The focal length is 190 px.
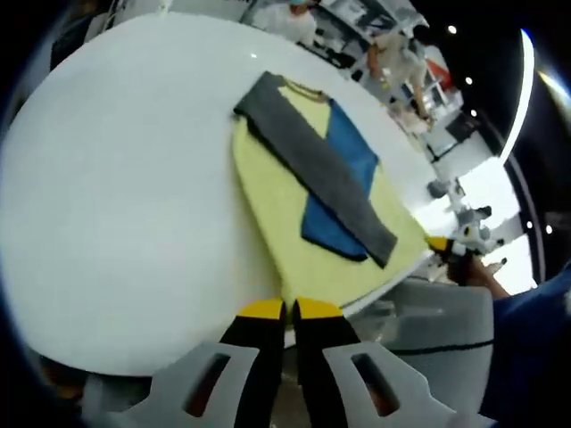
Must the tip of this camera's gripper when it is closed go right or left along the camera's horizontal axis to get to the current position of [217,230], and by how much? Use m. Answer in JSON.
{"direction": "left", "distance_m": 0.057}

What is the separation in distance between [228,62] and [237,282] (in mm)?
402

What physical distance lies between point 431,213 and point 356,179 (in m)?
0.539

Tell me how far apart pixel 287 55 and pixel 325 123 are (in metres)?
0.478

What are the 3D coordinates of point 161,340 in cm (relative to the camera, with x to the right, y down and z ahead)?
(-8.9, 8.6, 8.7)

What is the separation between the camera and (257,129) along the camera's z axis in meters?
0.210

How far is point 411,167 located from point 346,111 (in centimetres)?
43.1

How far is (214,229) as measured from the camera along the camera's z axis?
0.146 meters

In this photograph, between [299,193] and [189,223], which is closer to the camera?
[189,223]

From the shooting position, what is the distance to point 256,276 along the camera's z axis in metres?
0.149

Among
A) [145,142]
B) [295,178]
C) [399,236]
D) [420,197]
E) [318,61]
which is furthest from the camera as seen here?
[318,61]

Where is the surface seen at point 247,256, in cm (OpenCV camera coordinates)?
(-3.5, 3.4, 15.2)

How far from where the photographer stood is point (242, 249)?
0.152m

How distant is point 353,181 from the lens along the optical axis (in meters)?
0.274

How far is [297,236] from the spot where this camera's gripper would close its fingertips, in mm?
60

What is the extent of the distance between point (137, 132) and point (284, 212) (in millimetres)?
177

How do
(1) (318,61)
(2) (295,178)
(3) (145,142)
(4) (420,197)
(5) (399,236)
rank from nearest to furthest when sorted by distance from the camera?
1. (3) (145,142)
2. (2) (295,178)
3. (5) (399,236)
4. (4) (420,197)
5. (1) (318,61)

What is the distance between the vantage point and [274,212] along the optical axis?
17.3 cm

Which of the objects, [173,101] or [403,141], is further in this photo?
[403,141]

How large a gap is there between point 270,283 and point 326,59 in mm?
2586

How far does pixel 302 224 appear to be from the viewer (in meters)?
0.185

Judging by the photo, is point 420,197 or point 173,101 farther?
point 420,197

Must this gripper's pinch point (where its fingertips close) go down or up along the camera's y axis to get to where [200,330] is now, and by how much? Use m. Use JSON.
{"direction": "down", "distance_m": 0.032}

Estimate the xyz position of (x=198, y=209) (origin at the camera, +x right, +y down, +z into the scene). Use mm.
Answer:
(-76, -5, 145)

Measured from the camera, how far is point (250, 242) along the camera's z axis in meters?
0.159

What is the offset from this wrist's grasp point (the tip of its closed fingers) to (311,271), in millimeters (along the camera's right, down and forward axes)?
(22, 1, 42)

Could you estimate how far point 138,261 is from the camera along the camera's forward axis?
10.1 centimetres
